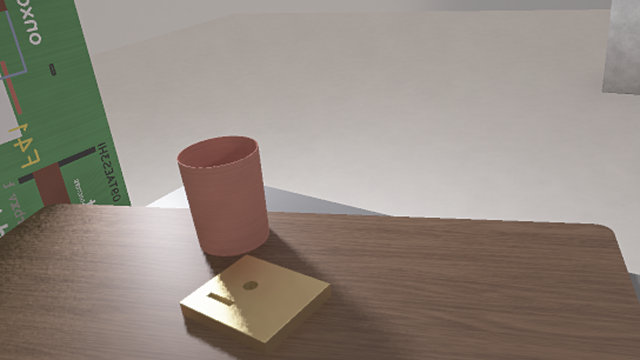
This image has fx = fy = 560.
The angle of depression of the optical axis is 25°.
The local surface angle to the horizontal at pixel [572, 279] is 0°.
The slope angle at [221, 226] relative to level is 88°.
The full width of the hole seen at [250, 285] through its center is 1.4 cm.
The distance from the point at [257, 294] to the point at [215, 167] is 12.7 cm.
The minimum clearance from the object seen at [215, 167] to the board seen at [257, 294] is 2.4 cm.
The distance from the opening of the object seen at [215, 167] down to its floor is 9.8 cm.
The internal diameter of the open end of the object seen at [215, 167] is 8.1 cm.
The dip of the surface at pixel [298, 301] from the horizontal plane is 1°.
